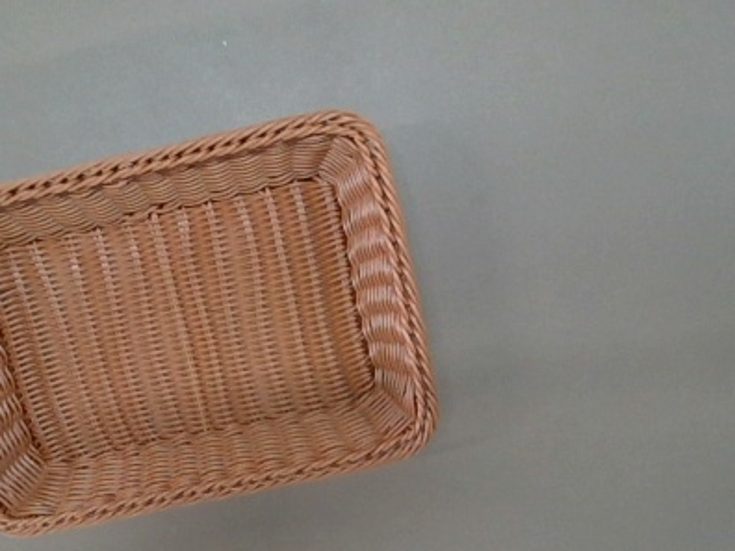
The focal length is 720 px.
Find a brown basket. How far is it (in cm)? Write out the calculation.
Location: (182, 323)
Edge pixels: (128, 157), (206, 499)
Apparent span = √((206 − 128)² + (499 − 157)²) = 351 px
Real span ≈ 24.1 cm
Depth = focal length × real span / apparent span = 720 × 24.1 / 351 = 49.4 cm
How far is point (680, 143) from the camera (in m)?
0.530
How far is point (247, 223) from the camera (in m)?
0.535
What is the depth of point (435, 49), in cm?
51.9
